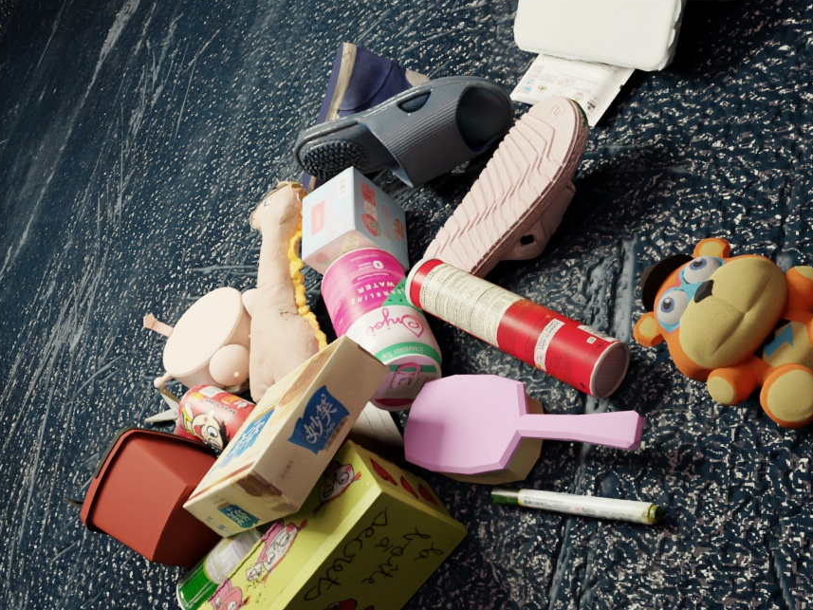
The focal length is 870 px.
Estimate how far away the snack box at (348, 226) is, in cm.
95.9
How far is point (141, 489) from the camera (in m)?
0.881
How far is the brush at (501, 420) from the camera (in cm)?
72.7
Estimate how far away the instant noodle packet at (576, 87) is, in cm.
89.1
